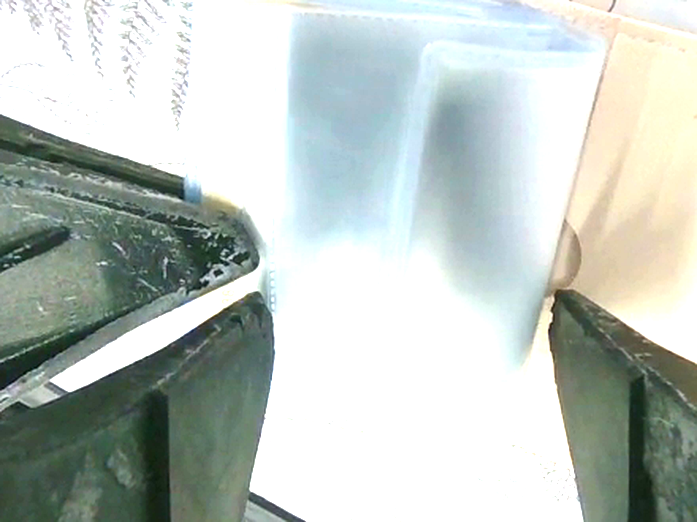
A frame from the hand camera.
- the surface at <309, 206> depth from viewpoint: 13 centimetres
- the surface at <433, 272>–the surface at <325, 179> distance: 3 centimetres
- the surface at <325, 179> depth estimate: 13 centimetres
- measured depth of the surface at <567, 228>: 15 centimetres
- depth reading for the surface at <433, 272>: 13 centimetres
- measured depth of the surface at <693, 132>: 13 centimetres
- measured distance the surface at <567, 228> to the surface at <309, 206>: 6 centimetres
